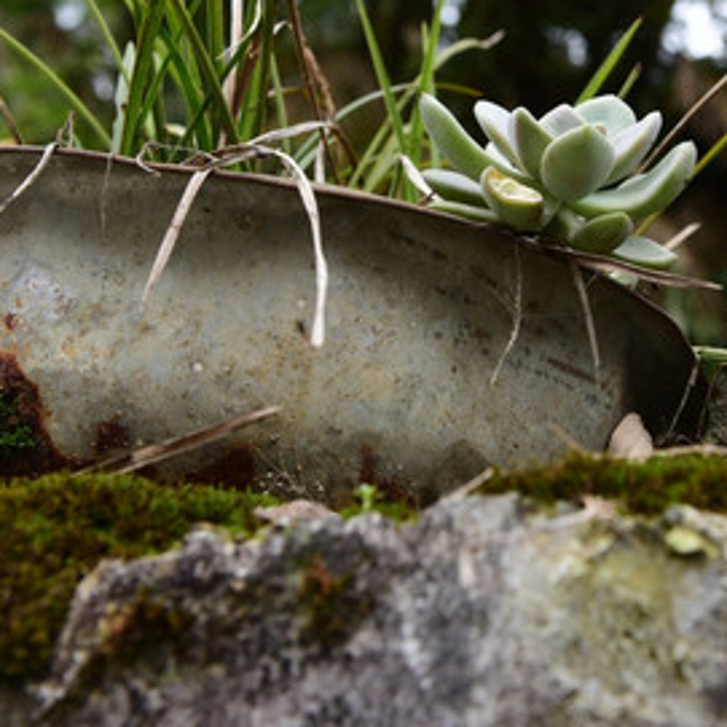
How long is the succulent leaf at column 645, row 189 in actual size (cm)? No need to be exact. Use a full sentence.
The true length of the succulent leaf at column 645, row 189, not its pixel size, is 5 cm.

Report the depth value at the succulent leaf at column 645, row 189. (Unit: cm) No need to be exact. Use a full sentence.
Relative to the camera, the succulent leaf at column 645, row 189 sits at a depth of 71 cm.

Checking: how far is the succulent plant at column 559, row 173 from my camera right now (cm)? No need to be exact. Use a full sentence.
Seen from the camera, the succulent plant at column 559, row 173 lies at a depth of 69 cm.

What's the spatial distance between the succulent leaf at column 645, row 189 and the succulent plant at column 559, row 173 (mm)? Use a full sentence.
A straight line from the succulent leaf at column 645, row 189 to the succulent plant at column 559, row 173 would be 39 mm long.

